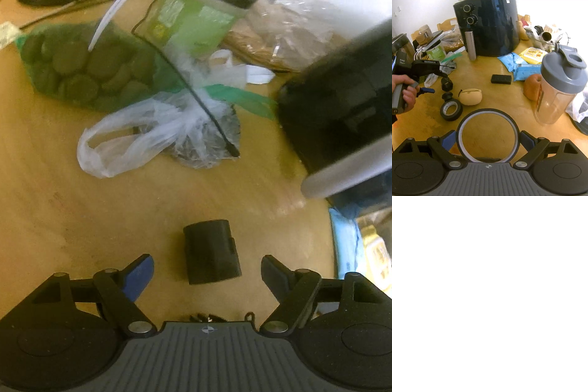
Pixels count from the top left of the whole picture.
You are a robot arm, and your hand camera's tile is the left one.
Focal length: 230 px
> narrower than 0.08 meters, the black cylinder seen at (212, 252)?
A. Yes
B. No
A
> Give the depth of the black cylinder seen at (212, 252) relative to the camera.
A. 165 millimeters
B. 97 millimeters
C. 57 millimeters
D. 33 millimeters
A
